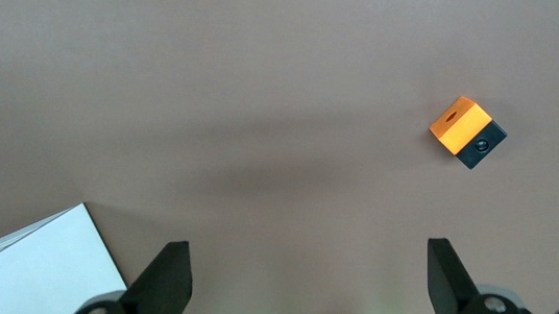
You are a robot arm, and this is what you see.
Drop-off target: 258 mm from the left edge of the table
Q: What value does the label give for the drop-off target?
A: The label gives 258 mm for the drop-off target.
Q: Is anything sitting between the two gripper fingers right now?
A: No, there is only bare surface between the gripper fingers.
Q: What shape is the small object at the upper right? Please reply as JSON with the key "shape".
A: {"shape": "block"}
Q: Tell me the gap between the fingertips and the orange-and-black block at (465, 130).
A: The orange-and-black block at (465, 130) is 44.1cm away.
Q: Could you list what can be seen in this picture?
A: I can see an orange and black block, a white flat-sided object at the lower left, and two dark gripper fingers over a grey surface.
